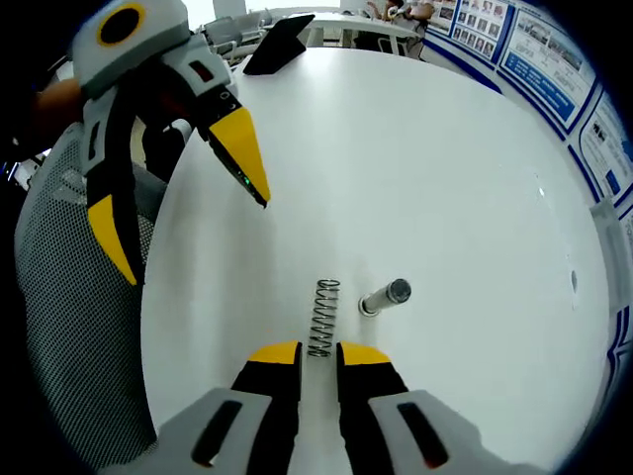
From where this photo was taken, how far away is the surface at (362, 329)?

I'd estimate 13.3 centimeters.

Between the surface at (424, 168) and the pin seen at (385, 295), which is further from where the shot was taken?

The surface at (424, 168), by depth.

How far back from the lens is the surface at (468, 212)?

Somewhere near 17.2 centimeters.

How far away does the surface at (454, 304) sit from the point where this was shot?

Approximately 13.8 centimeters.

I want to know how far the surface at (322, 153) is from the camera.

It's roughly 19.5 centimeters from the lens.

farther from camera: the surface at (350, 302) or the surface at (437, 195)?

Farther: the surface at (437, 195)

